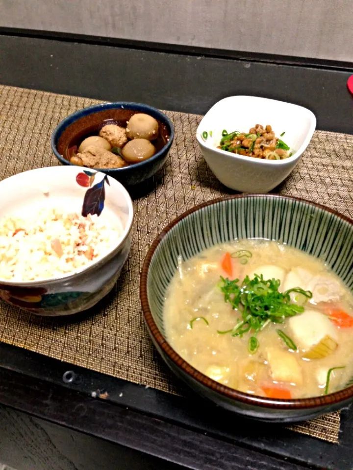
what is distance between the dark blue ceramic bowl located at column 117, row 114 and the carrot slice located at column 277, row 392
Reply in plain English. I get 12.8 inches.
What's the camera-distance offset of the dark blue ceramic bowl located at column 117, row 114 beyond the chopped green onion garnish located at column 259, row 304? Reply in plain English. 6.5 inches more distance.
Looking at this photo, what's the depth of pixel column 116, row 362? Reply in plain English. I'd say 18.1 inches.
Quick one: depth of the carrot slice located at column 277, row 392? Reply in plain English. Close to 16.7 inches.
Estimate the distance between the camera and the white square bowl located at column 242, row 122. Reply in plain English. Its depth is about 24.3 inches.
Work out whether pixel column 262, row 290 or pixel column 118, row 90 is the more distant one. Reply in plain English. It's pixel column 118, row 90.
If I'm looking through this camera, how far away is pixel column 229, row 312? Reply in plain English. 18.2 inches or so.
